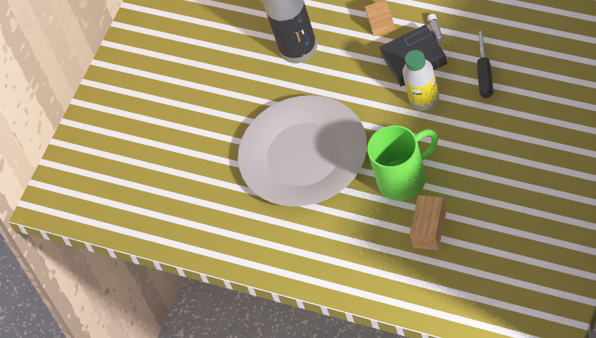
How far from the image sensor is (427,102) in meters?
3.022

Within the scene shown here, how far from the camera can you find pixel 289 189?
9.847 ft

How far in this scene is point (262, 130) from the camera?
3.065m

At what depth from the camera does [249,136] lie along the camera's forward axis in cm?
306.0

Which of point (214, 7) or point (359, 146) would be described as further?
point (214, 7)

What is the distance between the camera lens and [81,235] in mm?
3038

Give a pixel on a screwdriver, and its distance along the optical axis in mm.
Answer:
[484,72], 3032 mm

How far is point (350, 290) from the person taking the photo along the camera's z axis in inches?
113.94

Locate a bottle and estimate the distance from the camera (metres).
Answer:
(420,82), 2.976 metres

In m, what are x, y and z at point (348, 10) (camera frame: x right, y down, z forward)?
(0.083, -0.259, 3.173)

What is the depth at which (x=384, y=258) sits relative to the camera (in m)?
2.912

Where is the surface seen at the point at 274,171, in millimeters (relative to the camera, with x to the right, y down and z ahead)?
(-37, 4, 3028)

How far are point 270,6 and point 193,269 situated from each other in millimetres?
426

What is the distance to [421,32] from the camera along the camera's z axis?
308.9cm

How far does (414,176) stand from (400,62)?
0.757 ft

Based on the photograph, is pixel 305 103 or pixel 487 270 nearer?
pixel 487 270

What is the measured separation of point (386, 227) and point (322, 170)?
5.85 inches

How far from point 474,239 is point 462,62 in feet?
1.069
